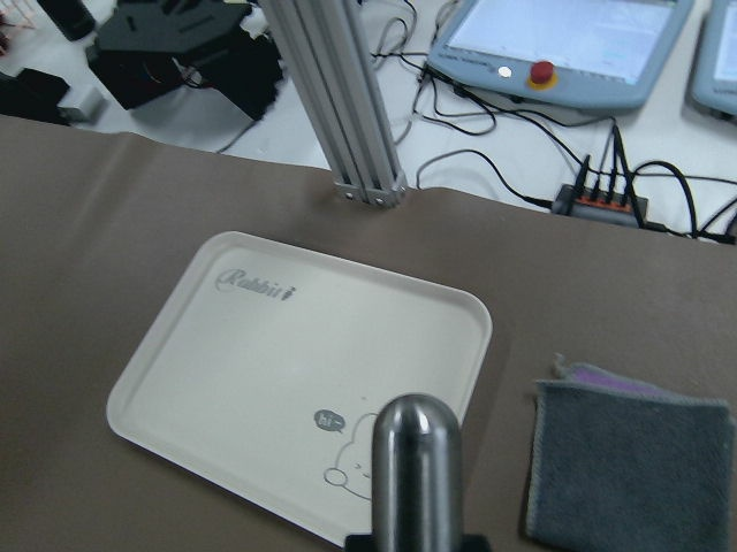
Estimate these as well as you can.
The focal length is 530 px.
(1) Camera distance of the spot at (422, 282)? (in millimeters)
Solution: 480 millimeters
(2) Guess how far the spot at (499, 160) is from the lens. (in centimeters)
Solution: 67.4 centimeters
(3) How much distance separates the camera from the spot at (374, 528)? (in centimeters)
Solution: 10.4 centimeters
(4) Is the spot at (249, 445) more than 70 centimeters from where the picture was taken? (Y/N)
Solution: N
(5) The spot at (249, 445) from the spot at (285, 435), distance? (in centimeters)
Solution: 3.2 centimeters
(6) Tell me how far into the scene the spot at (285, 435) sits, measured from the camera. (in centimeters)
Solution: 44.2 centimeters
